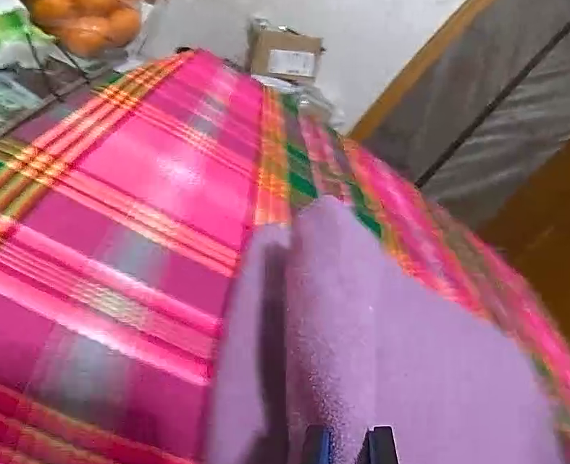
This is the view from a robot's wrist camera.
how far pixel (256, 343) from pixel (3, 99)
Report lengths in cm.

~50 cm.

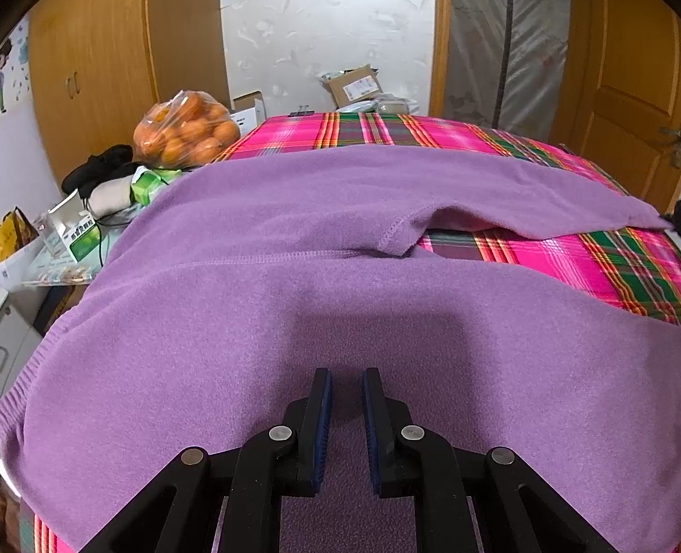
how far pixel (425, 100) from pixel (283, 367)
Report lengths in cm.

~137 cm.

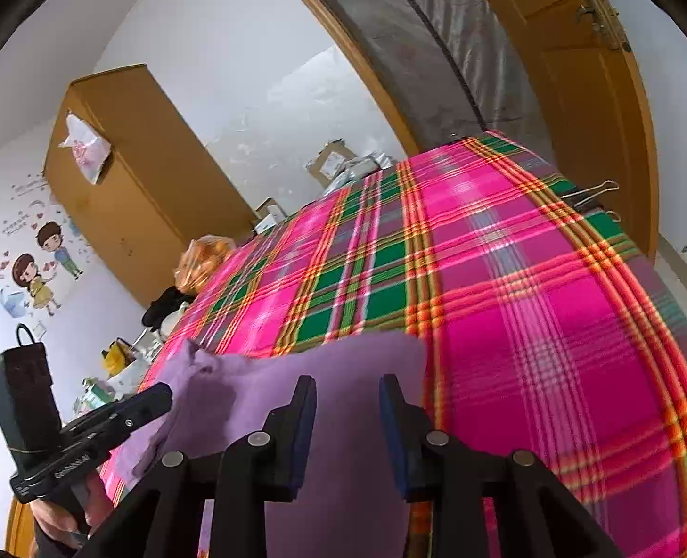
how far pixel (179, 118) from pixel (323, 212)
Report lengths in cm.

~144 cm.

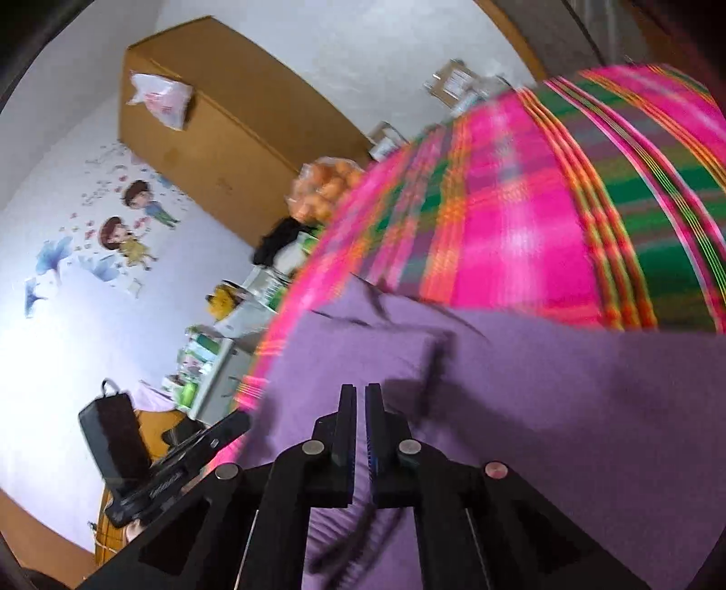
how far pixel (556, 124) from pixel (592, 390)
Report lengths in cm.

~30 cm.

